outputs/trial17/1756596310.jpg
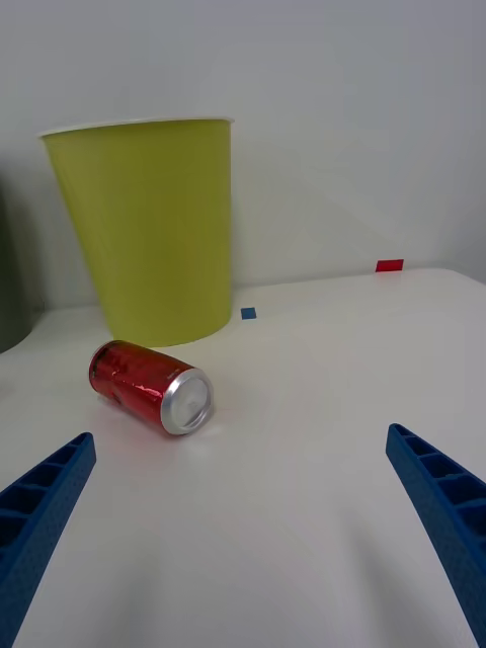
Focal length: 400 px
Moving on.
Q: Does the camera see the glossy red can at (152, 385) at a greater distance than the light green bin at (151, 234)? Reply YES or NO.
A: NO
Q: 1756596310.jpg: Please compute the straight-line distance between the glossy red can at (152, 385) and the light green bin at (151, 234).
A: 16.7 cm
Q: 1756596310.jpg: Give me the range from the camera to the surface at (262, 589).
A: 19.6 cm
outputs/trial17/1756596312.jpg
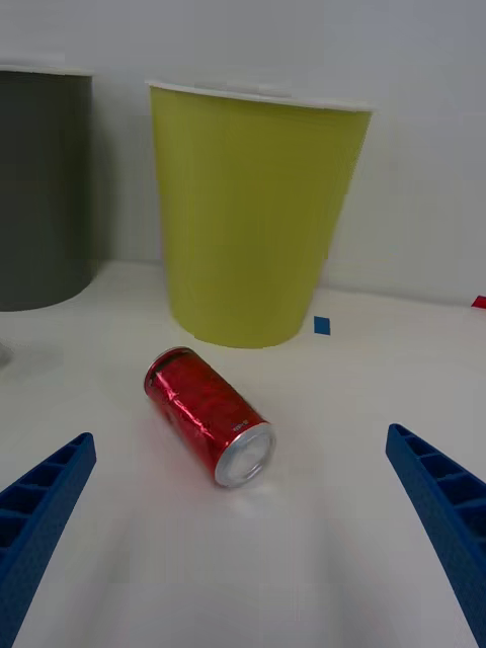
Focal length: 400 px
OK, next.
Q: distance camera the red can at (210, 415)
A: 26.4 cm
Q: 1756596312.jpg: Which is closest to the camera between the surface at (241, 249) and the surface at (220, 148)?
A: the surface at (220, 148)
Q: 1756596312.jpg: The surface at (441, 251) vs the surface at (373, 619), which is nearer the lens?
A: the surface at (373, 619)
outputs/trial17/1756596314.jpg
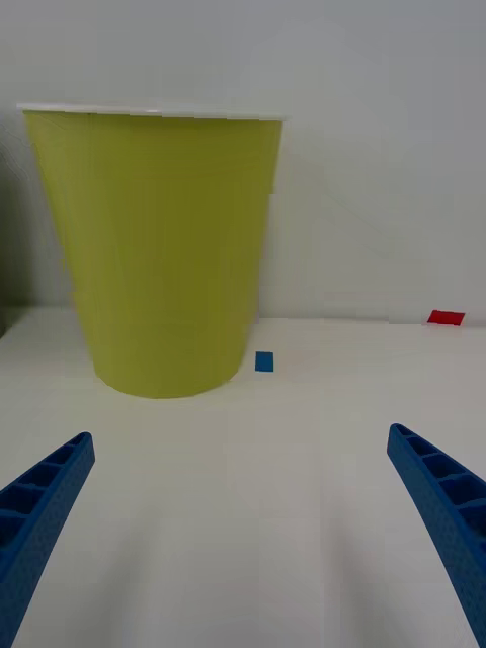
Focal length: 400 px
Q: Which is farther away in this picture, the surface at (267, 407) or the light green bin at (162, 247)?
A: the surface at (267, 407)
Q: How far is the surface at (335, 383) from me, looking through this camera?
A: 39.2 cm
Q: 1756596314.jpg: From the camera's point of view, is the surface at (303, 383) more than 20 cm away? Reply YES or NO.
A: YES
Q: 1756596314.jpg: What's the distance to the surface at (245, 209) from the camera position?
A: 29.5 cm
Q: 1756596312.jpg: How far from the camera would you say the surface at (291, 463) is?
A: 29.7 cm
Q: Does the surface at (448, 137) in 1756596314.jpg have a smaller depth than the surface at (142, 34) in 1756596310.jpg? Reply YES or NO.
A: YES
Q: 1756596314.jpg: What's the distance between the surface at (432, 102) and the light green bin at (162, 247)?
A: 31.6 cm
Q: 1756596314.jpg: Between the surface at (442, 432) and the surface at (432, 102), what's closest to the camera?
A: the surface at (442, 432)
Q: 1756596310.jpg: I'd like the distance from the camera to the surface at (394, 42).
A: 49.6 cm
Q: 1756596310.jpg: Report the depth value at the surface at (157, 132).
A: 34.7 cm
